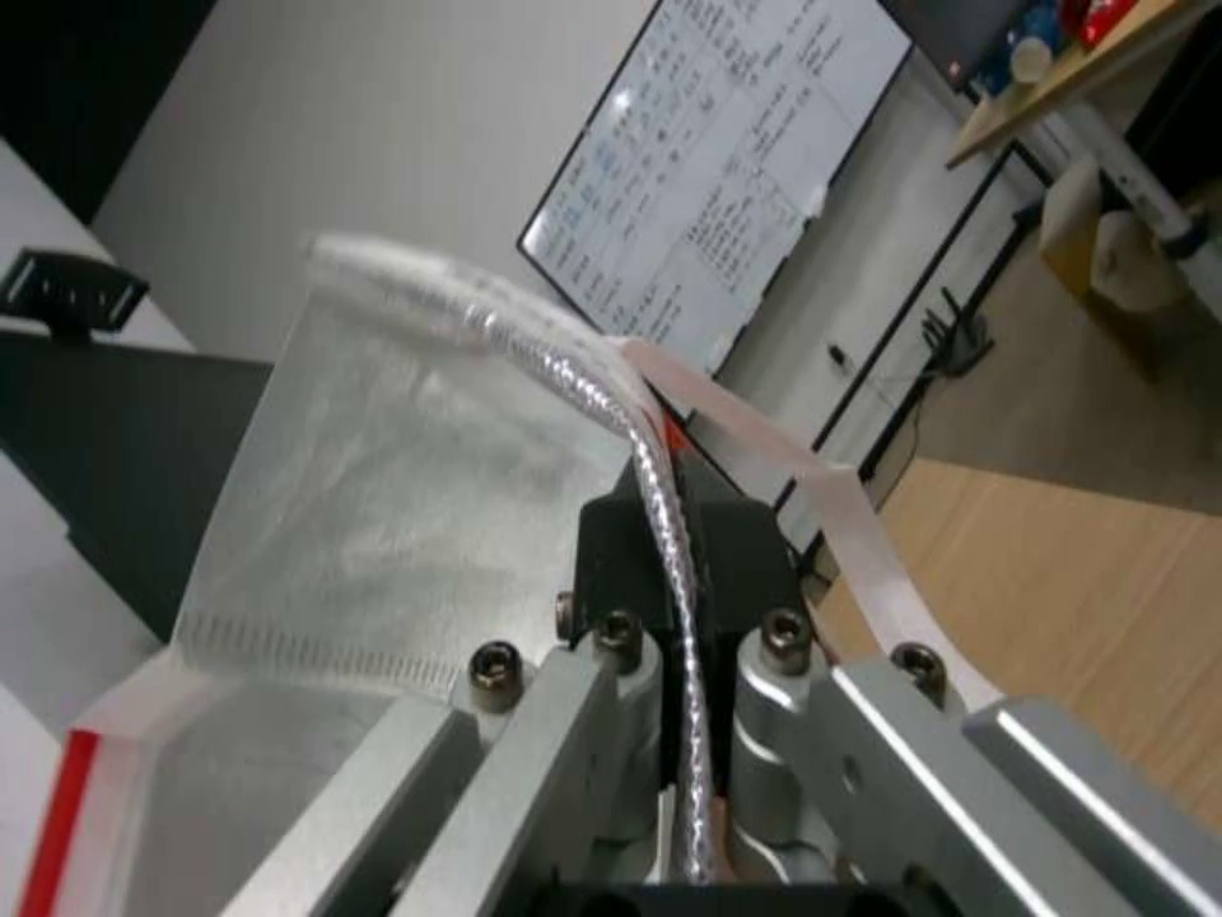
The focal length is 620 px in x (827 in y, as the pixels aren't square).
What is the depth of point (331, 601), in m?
0.186
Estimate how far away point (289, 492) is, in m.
0.179
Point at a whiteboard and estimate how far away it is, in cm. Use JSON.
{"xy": [702, 163], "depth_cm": 242.2}
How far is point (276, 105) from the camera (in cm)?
248.5
